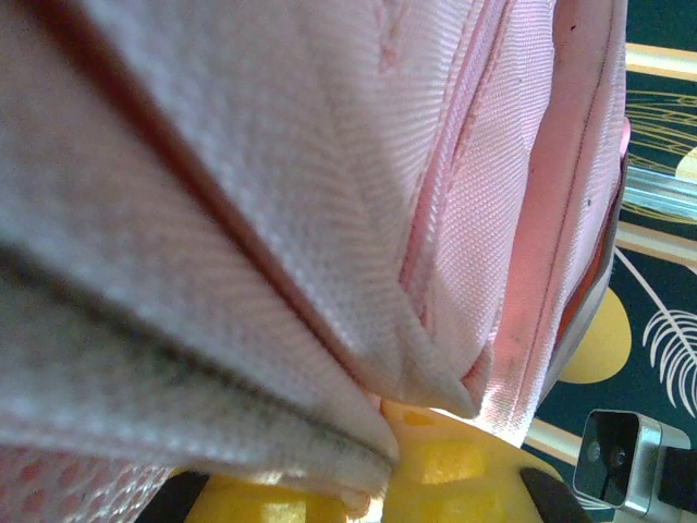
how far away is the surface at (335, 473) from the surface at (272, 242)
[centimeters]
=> 3.8 cm
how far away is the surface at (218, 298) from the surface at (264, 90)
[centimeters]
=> 2.7 cm
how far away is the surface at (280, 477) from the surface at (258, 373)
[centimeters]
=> 1.5 cm
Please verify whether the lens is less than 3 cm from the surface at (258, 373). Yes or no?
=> no
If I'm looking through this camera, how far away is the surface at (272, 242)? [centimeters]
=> 6.0 cm
